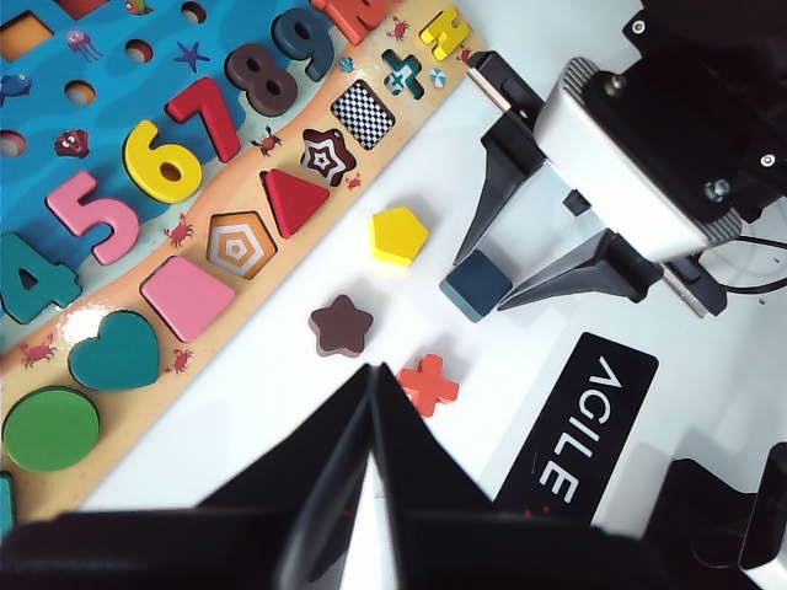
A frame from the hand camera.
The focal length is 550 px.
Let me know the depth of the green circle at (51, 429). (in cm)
Approximately 23.2 centimetres.
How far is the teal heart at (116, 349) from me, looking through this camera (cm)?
Approximately 24.9 centimetres.
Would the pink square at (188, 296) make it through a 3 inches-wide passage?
Yes.
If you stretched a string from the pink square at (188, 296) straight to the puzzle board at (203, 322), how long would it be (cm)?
Approximately 1.4 centimetres.
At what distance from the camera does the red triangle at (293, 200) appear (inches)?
Approximately 11.7 inches.
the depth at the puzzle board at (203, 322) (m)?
Approximately 0.267 metres.
